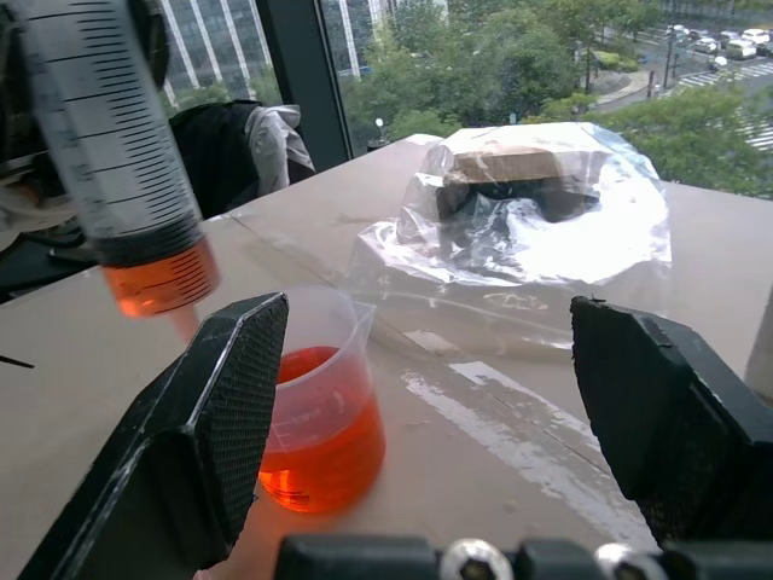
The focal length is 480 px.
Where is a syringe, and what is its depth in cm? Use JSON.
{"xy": [98, 109], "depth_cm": 18.3}
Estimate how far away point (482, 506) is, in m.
0.254
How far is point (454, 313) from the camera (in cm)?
38.8
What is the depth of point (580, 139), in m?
0.450
